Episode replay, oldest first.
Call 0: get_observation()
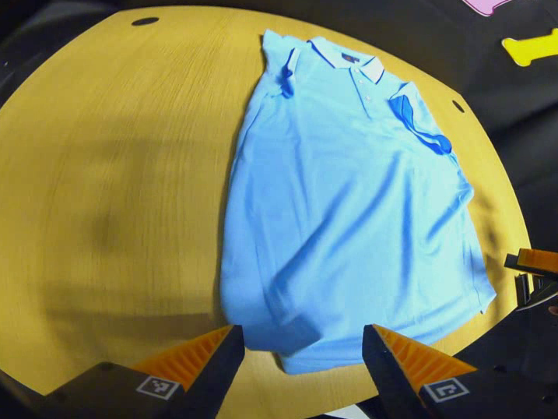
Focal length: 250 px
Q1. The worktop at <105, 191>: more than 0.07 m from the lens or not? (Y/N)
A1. Y

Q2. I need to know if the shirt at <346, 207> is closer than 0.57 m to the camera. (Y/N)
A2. Y

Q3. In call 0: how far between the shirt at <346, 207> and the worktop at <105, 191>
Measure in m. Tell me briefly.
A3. Just about 0.214 m.

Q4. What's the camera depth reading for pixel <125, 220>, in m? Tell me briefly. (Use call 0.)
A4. About 0.162 m from the camera.

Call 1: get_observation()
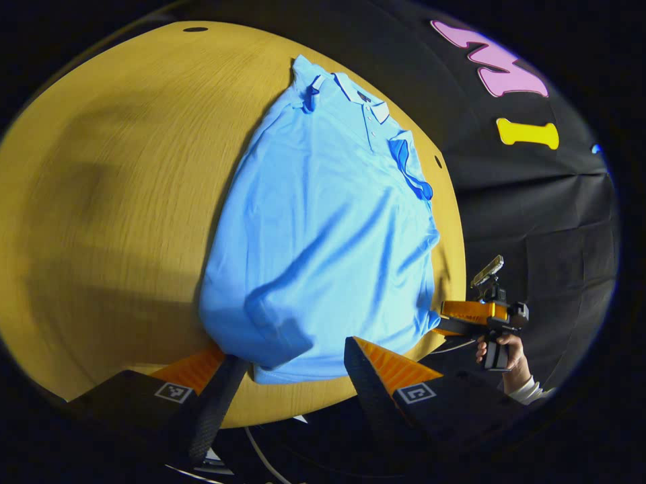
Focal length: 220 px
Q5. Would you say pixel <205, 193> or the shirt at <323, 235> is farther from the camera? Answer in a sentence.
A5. That's the shirt at <323, 235>.

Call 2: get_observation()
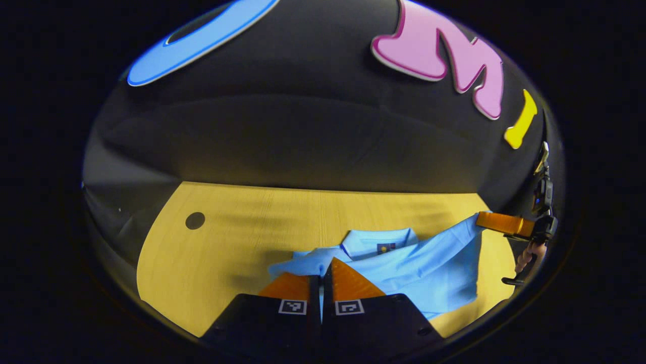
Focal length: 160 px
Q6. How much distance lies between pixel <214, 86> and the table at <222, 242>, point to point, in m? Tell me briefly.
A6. Straight line: 0.303 m.

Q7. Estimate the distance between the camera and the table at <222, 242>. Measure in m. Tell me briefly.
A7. 0.258 m or so.

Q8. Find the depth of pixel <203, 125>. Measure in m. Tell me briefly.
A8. Approximately 0.175 m.

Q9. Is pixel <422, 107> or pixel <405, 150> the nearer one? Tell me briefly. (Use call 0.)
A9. Pixel <405, 150>, it seems.

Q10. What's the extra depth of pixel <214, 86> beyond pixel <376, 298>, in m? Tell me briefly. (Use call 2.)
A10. Something like 0.061 m.

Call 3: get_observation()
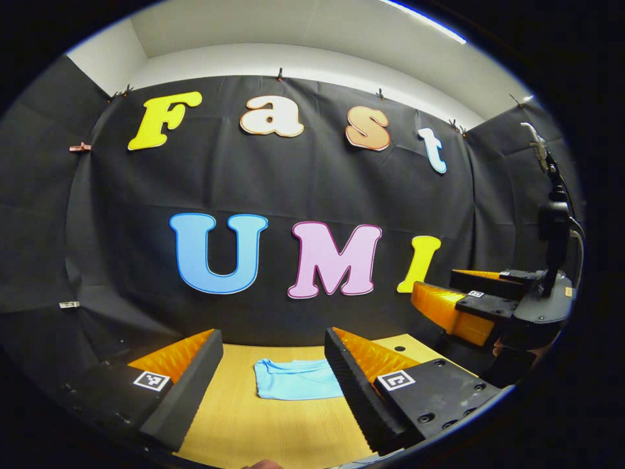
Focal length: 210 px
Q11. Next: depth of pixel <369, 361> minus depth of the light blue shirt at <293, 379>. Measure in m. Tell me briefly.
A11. -0.457 m.

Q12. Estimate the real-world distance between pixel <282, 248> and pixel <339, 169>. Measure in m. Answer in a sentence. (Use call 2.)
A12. That's roughly 0.197 m.

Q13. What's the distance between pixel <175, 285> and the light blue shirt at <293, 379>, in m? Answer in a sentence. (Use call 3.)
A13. My estimate is 0.573 m.

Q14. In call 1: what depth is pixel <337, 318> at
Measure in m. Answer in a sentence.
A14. The depth is 0.185 m.

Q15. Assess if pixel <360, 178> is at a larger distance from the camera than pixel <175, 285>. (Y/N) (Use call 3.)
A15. Y

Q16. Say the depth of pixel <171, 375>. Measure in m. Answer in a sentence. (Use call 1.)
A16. I'd say 0.064 m.

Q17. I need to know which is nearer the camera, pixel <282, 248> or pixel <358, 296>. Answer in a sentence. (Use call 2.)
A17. I'd say pixel <358, 296>.

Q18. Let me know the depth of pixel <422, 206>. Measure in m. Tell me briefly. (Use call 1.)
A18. Roughly 0.389 m.

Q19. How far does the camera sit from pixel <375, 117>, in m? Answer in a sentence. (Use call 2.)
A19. That's 0.192 m.

